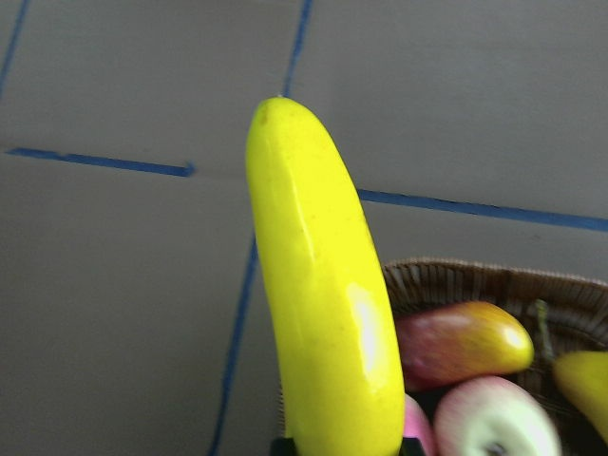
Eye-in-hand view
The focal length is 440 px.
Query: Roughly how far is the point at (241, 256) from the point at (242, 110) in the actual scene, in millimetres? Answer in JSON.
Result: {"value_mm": 157}
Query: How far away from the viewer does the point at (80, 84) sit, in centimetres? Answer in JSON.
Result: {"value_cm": 53.4}
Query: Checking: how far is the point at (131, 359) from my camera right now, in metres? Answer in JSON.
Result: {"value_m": 0.441}
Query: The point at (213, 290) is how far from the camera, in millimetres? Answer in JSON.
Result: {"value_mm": 433}
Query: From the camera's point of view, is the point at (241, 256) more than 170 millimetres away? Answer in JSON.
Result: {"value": true}
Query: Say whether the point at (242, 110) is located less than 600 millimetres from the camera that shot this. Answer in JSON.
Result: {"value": true}
